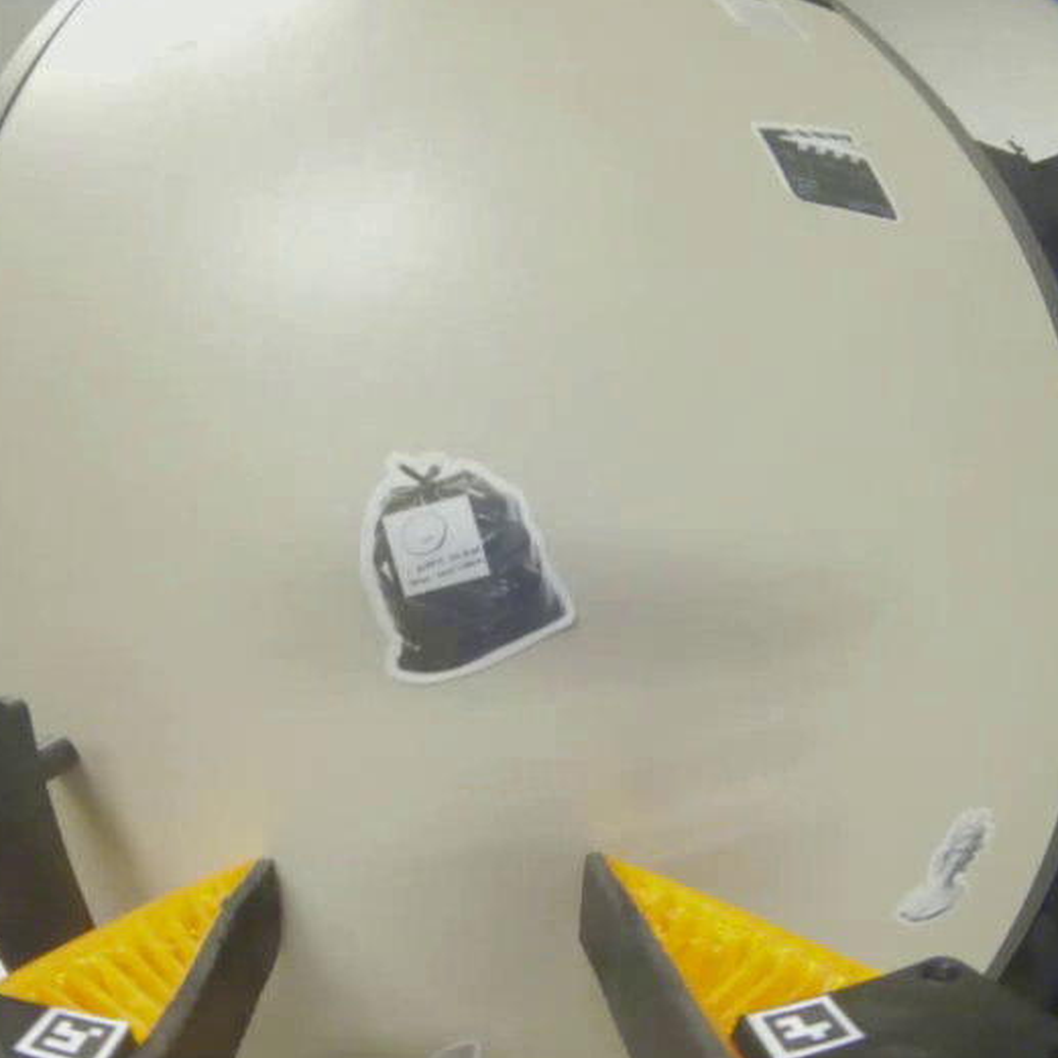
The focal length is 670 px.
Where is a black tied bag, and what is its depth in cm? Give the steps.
Position in the image: (456, 621)
Opposite edges: (379, 589), (527, 523)
Size in pixels = √((527 - 379)² + (589 - 523)²) = 162 px
Actual size ≈ 3.5 cm
Distance from the camera = focal length · actual size / size in pixels = 670 · 3.5 / 162 = 14.5 cm
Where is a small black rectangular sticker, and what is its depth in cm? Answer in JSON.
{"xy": [818, 157], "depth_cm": 13.1}
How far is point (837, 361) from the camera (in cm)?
13.4
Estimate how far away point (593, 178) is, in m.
0.133
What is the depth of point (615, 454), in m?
0.136
